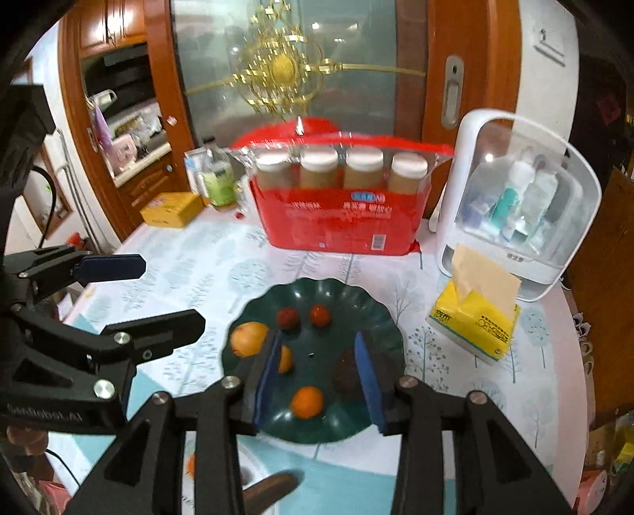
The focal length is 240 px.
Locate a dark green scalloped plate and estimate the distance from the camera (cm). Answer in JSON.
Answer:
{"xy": [369, 309], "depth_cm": 33.9}

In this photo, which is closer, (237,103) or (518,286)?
(518,286)

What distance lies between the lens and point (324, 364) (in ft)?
0.983

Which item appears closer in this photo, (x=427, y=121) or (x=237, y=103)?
(x=427, y=121)

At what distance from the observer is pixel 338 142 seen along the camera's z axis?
30.2 cm

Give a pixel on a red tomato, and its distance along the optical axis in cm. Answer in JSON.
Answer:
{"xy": [320, 315], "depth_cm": 32.8}

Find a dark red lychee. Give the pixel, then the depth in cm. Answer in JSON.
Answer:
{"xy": [286, 318], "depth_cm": 32.6}

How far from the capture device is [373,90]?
38.7 centimetres

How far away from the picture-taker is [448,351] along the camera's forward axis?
0.302 metres

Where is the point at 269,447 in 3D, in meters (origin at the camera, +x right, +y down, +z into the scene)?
(-0.058, 0.211, 0.232)

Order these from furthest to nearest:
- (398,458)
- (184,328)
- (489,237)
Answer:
(489,237), (398,458), (184,328)

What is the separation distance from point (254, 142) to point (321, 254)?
0.766ft

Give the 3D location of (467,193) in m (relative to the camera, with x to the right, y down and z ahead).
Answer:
(0.214, -0.113, 0.285)

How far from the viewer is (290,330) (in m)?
0.337

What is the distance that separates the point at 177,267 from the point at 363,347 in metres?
0.472

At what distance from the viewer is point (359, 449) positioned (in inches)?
8.91

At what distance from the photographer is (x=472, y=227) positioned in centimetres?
31.1

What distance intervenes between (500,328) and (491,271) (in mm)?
85

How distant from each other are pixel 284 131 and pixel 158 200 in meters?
0.499

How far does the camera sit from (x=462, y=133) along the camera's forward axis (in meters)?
0.266
